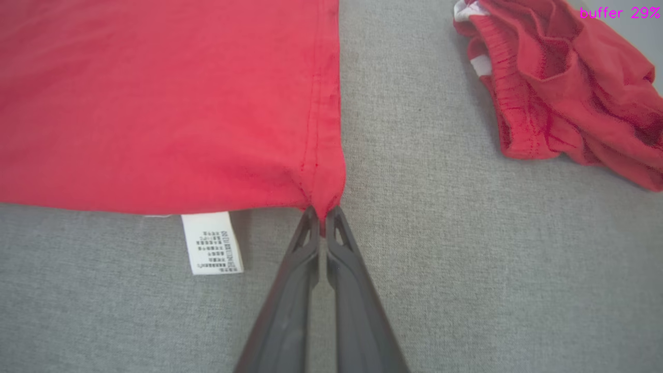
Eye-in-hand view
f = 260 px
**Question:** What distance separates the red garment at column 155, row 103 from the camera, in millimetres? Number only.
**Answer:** 157

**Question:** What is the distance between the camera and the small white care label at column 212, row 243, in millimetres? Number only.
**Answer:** 122

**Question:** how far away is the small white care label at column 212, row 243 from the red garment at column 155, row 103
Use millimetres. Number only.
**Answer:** 104

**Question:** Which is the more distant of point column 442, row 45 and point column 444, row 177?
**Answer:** point column 442, row 45

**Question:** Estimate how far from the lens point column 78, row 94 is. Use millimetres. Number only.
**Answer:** 157

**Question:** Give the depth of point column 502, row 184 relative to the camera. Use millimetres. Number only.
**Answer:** 154

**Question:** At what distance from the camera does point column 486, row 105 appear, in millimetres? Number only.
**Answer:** 174

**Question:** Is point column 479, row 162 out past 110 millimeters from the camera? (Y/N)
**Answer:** Y

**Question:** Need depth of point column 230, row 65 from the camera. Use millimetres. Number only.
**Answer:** 169

